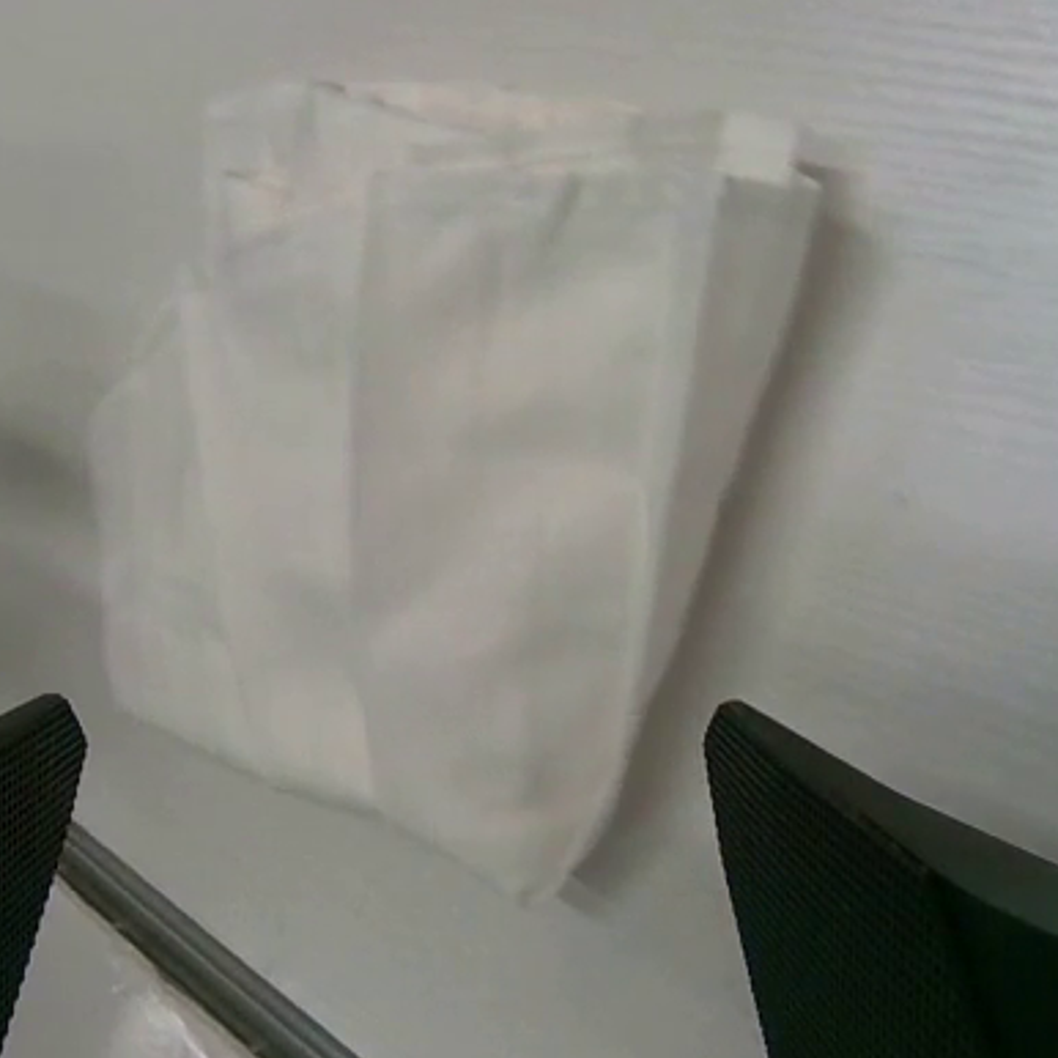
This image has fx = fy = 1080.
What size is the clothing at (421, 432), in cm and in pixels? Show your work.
True size ~ 21.2 cm
Endpoints: (285, 787), (550, 99)
Apparent size = sqrt((550 - 285)**2 + (787 - 99)**2) = 737 px
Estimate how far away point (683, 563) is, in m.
0.26
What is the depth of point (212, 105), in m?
0.38
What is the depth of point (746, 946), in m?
0.13
